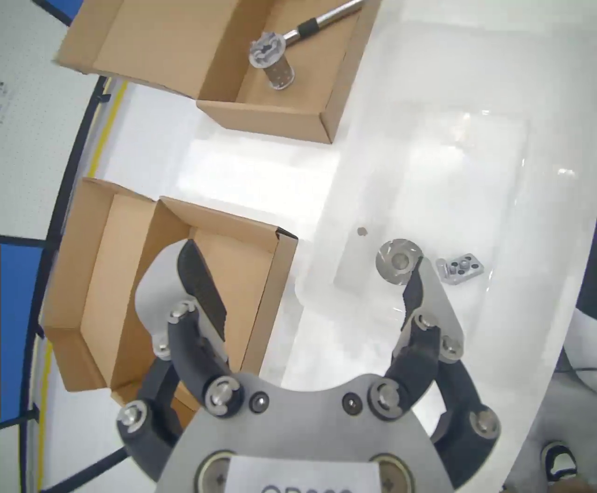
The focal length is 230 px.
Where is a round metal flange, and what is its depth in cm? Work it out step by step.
Location: (397, 257)
Opposite edges: (385, 279), (408, 240)
Span in the image = sqrt((408 - 385)**2 + (279 - 240)**2) = 45 px
True span ~ 5.3 cm
Distance = focal length * true span / span in the image = 230 * 5.3 / 45 = 27.1 cm
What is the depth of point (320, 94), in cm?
32.0
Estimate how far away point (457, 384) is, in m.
0.072
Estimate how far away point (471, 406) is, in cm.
6.5
